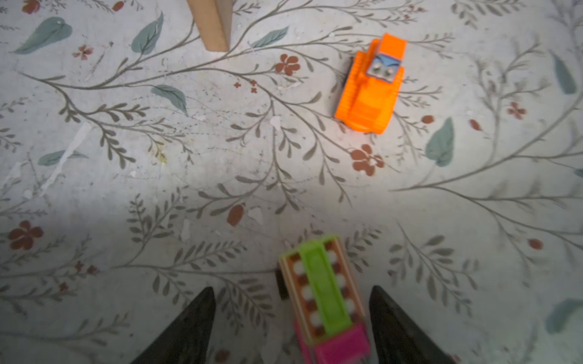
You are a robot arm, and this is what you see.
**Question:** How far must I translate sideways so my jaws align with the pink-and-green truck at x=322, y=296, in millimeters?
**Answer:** 11mm to the right.

